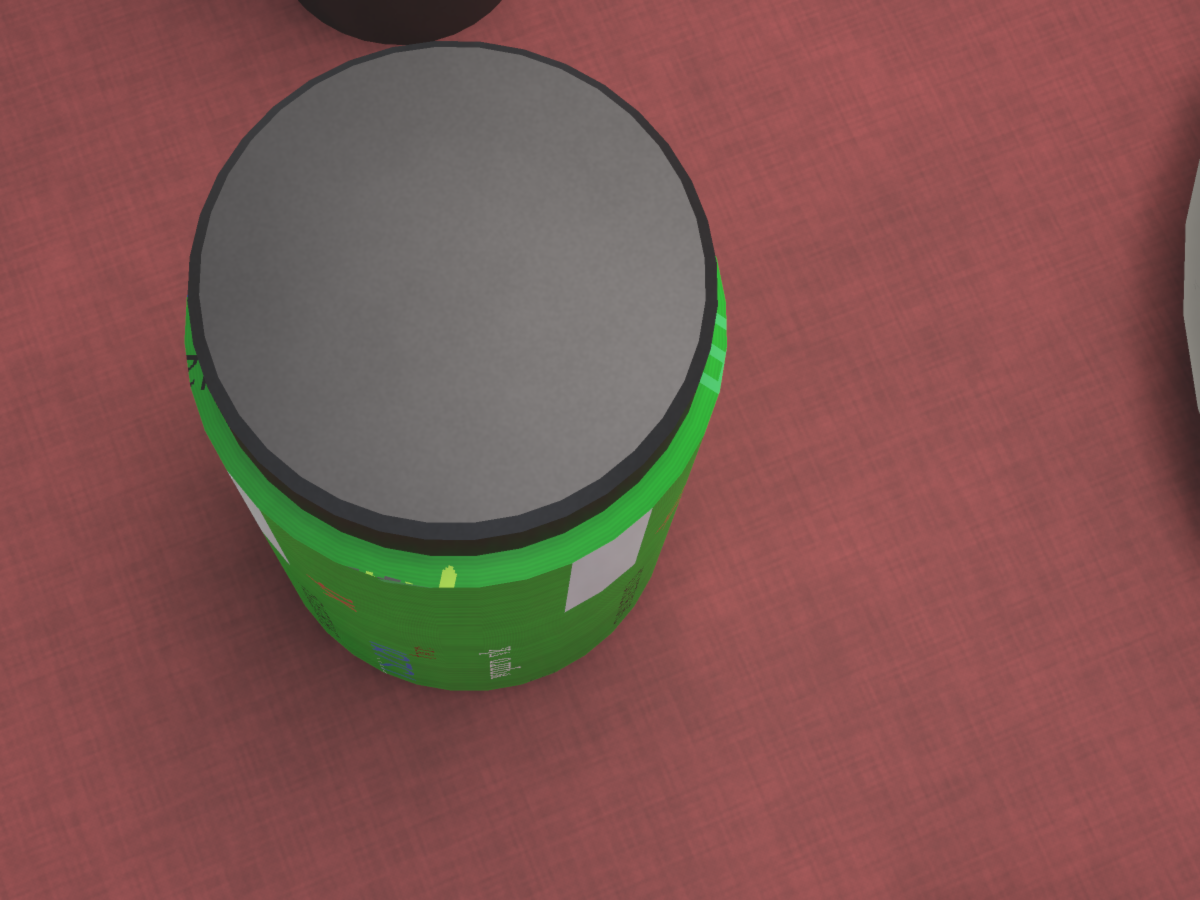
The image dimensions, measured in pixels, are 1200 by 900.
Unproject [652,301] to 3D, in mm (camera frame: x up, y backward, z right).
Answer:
(21, -274, 8)

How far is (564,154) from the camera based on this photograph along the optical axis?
279mm

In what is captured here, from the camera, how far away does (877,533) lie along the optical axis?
41.0 centimetres

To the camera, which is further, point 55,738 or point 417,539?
point 55,738

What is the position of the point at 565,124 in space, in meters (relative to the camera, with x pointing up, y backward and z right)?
(0.048, -0.280, -0.005)

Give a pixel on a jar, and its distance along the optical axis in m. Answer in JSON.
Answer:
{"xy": [457, 354], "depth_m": 0.270}

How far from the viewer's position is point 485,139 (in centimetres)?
27.9

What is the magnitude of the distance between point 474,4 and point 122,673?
16.6 centimetres

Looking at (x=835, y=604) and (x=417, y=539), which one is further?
(x=835, y=604)

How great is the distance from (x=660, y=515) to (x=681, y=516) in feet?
0.34

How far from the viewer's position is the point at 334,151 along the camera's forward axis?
27.8 centimetres

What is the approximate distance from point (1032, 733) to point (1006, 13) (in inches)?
6.57

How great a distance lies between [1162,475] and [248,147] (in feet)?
0.75

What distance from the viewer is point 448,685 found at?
1.259 ft

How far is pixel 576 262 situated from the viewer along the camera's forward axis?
0.28m

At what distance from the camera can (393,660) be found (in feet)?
1.20

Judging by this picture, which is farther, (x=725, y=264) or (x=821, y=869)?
(x=725, y=264)

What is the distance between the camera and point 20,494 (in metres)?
0.40
